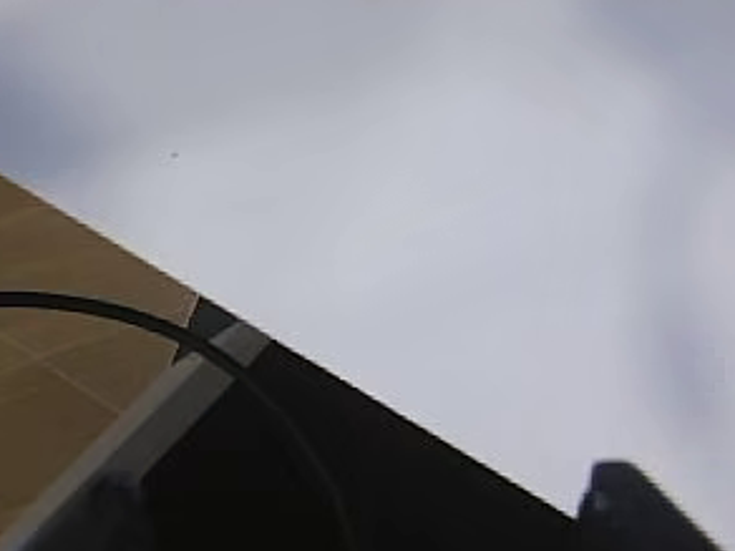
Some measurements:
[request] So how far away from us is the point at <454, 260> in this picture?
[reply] 13.5 inches
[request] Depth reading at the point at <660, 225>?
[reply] 12.7 inches
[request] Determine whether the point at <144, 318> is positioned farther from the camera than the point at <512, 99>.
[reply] Yes
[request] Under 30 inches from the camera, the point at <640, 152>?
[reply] Yes
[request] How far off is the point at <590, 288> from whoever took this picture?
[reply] 13.0 inches
